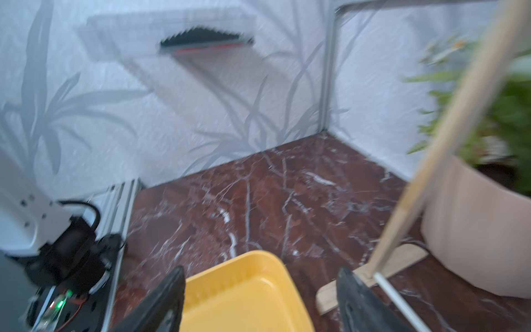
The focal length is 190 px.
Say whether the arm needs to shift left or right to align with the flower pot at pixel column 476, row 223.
Right
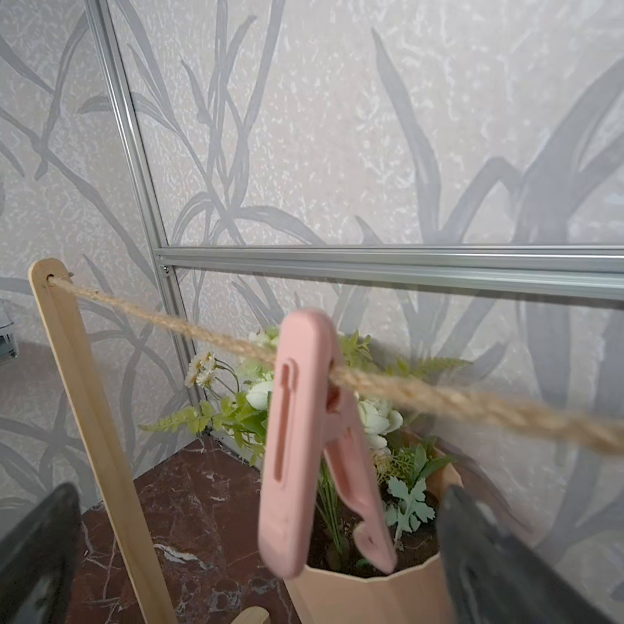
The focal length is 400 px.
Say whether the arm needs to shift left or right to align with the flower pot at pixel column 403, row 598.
Right
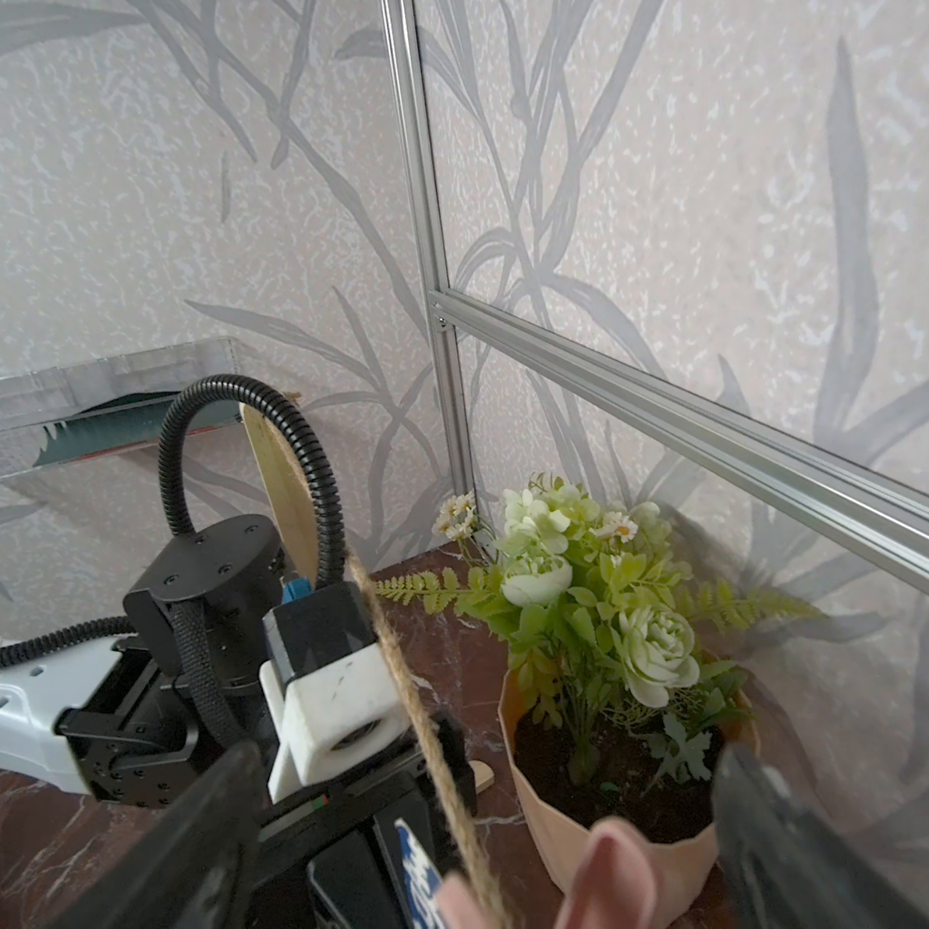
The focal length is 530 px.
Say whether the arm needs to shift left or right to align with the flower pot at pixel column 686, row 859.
Right
